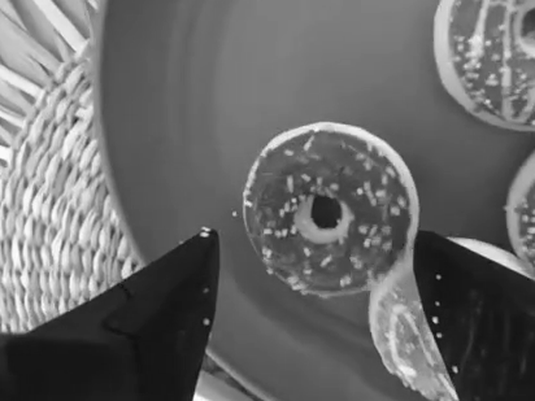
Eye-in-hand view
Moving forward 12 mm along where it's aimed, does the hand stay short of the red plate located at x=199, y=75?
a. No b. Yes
b
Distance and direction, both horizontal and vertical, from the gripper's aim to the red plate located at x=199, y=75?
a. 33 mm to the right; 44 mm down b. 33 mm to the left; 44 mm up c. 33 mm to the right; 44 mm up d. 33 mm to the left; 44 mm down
b
